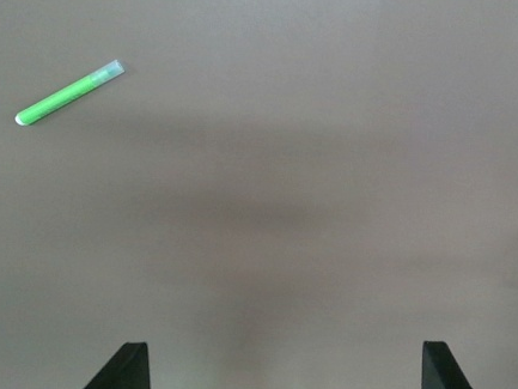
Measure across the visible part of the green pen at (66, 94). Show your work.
Physical size ≈ 13.5 cm
Edges: (16, 122), (121, 65)
Size in pixels = sqrt((121 - 16)^2 + (122 - 65)^2) = 119 px
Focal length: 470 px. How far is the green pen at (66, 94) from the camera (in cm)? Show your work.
Distance = focal length * physical size / size in pixels = 470 * 13.5 / 119 = 53.3 cm
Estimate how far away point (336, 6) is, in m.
0.53
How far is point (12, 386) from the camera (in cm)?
63.6
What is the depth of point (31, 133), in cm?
53.2
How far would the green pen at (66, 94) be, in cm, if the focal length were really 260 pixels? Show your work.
Distance = focal length * physical size / size in pixels = 260 * 13.5 / 119 = 29.5 cm
